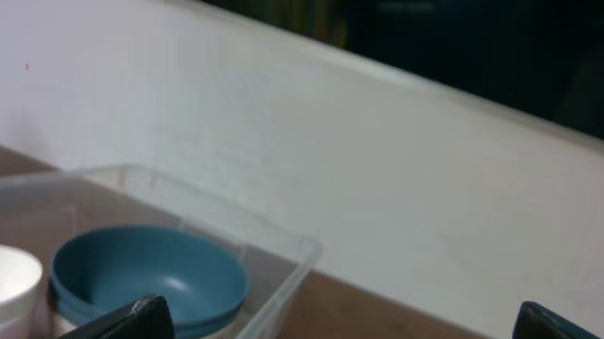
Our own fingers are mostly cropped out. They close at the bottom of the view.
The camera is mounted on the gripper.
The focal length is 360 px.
- Going 8.5 cm along the direction the fingers point: short of the white bowl located at 14,269 still?
- yes
- How far do the fingertips need to slide left or right to match up with the white bowl located at 14,269?
- 23.7 cm to the left
